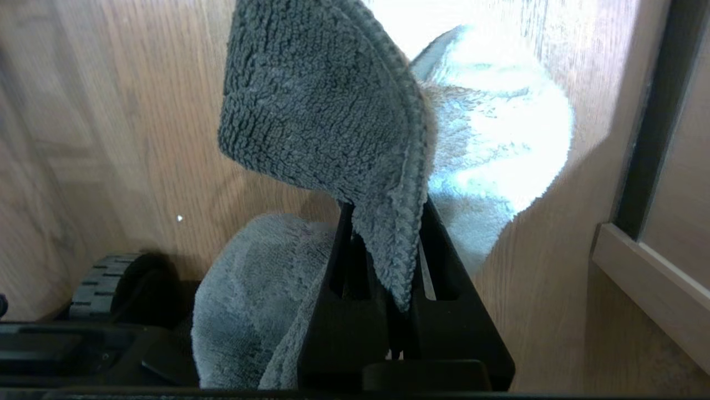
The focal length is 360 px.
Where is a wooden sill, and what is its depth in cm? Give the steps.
Location: (644, 278)
Opposite edges: (644, 311), (683, 271)
Size in pixels = sqrt((683 - 644)^2 + (311 - 271)^2) = 56 px
Actual size: about 6.7 cm
Depth = focal length * actual size / size in pixels = 360 * 6.7 / 56 = 43.1 cm
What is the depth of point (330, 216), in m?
0.518
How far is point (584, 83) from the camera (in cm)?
42.3
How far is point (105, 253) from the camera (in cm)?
56.4
